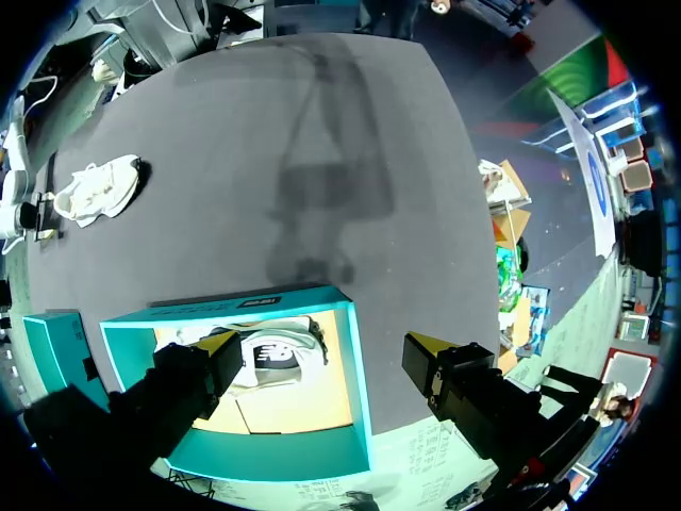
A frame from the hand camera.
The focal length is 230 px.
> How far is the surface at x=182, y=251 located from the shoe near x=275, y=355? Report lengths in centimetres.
Around 23.9 cm, point to point.
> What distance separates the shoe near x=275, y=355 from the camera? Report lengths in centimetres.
About 30.2 cm.
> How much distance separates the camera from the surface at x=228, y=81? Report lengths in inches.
Its depth is about 13.6 in.
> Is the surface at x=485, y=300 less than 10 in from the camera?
No
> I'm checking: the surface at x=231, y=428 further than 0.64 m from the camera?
No
